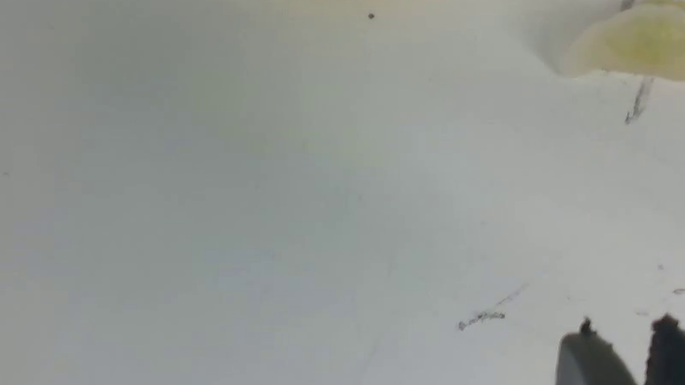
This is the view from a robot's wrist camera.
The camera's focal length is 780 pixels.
Now determine: the spot at pixel <602, 217> or the spot at pixel <211, 35>, which is farther from the camera? Answer in a sentence.

I think the spot at pixel <211, 35>.

Are the camera and the spot at pixel <323, 343> less than 20 cm apart?

no

Work out which of the spot at pixel <647, 18> and the spot at pixel <200, 67> is closer to the camera. Tell me briefly.

Closer: the spot at pixel <647, 18>

What's the depth of the spot at pixel <276, 243> in this frame? Answer in a sentence.

That's 32.4 cm.

How far away from the viewer does the spot at pixel <484, 198> sit? Answer in a sentence.

It's 29.3 cm away.

The spot at pixel <276, 243> is how far from the spot at pixel <484, 198>? Answer in a sentence.

That's roughly 8.8 cm.

How far is the spot at pixel <200, 67> from the spot at pixel <323, 343>? Tell me briefly.

Around 15.4 cm.

